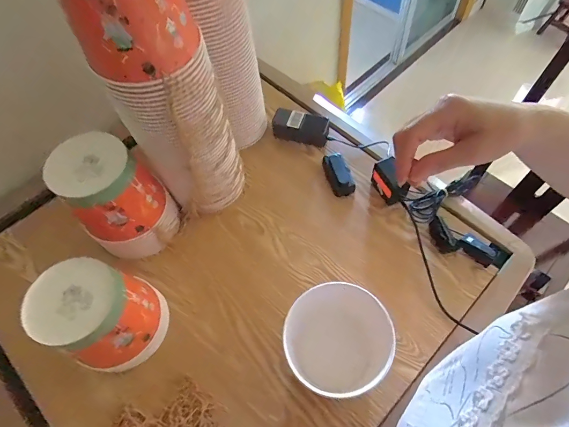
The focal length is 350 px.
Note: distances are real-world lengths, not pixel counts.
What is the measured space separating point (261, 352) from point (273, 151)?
0.455 meters

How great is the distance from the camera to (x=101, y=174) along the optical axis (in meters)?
0.589

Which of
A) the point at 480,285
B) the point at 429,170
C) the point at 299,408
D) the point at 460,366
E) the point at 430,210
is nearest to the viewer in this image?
the point at 429,170

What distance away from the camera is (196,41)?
518mm

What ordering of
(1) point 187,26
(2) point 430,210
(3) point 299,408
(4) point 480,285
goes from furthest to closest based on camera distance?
1. (2) point 430,210
2. (4) point 480,285
3. (3) point 299,408
4. (1) point 187,26

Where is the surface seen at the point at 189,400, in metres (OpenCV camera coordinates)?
(-0.156, 0.310, 0.579)

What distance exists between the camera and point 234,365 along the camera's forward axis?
0.611 meters

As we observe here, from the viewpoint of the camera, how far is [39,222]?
79.0cm

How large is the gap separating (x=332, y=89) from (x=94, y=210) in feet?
3.001

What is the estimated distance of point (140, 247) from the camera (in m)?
0.723

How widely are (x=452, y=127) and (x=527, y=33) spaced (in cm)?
243.0

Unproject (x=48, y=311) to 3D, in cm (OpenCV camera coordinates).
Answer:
(-32.1, 13.5, 50.1)

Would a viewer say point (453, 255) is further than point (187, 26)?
Yes

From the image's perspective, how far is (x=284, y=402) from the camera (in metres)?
0.576

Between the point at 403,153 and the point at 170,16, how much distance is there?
34.7 cm

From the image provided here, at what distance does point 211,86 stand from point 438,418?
21.52 inches

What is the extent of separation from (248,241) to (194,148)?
21.9 centimetres

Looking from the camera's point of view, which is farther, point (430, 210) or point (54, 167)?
point (430, 210)

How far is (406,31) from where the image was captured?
2.312 meters

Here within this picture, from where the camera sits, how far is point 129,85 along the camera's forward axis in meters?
0.501

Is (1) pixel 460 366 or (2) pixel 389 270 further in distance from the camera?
(2) pixel 389 270

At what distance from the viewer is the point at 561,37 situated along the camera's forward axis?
2086 millimetres

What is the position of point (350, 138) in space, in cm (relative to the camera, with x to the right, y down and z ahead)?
(16.2, -18.1, 85.1)
